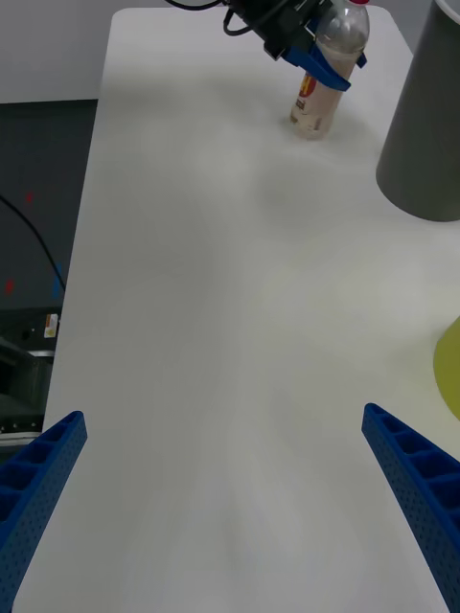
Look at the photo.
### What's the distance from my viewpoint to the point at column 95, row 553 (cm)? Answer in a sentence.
The camera is separated from the point at column 95, row 553 by 30.5 cm.

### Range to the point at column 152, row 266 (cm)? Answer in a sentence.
Relative to the camera, the point at column 152, row 266 sits at a depth of 43.9 cm.

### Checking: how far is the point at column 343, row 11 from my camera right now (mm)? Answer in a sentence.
Seen from the camera, the point at column 343, row 11 lies at a depth of 422 mm.

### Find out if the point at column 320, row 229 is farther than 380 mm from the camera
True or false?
True

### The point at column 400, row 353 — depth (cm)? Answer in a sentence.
The z-distance from the camera to the point at column 400, row 353 is 41.9 cm.

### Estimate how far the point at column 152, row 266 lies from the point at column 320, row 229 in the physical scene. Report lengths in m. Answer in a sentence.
Measured in 3D, the distance from the point at column 320, row 229 to the point at column 152, row 266 is 0.222 m.

